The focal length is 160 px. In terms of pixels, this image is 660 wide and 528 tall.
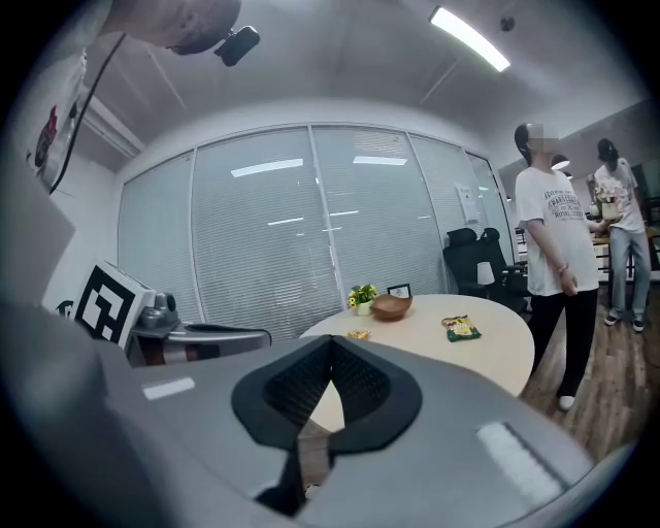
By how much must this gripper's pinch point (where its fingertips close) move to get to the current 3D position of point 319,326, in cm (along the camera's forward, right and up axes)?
(76.9, -7.3, -33.0)

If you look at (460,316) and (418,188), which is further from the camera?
(418,188)

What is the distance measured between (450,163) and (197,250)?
9.464 ft

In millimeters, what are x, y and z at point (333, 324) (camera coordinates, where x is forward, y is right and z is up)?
(868, 5, -366)

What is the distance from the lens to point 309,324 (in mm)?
1126

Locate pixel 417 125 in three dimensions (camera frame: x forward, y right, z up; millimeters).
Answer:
(1464, 1075, 1739)

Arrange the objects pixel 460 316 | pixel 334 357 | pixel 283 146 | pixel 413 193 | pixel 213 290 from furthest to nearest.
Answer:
pixel 413 193 → pixel 283 146 → pixel 213 290 → pixel 460 316 → pixel 334 357

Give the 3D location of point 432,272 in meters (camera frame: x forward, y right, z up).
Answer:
(1.350, 0.959, -0.109)

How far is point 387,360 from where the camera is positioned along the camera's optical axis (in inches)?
2.78

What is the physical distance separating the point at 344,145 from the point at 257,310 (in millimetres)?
1614

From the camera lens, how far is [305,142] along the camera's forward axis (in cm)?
120.3

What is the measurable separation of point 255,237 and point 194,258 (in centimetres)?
53.8

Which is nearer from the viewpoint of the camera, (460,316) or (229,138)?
(460,316)

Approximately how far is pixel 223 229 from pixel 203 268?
34.1 cm

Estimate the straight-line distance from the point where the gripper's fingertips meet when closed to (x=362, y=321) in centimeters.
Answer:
78.6

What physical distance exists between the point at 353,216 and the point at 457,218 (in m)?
1.281

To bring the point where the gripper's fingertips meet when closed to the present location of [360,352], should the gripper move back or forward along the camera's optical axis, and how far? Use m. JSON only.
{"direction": "back", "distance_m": 0.025}

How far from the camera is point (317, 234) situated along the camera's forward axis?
46.31 inches

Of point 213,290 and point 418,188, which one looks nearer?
point 213,290

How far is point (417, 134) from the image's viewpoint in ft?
4.753

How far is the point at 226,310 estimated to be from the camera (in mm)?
1019

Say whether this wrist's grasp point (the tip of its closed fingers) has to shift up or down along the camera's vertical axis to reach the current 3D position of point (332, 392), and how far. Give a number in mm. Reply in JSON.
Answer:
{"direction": "down", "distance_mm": 304}

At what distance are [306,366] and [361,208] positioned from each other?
1.296m

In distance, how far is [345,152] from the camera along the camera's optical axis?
126.2 cm

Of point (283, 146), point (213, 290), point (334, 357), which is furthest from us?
point (283, 146)

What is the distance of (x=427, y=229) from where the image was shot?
53.72 inches

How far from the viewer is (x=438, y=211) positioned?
4.620 feet
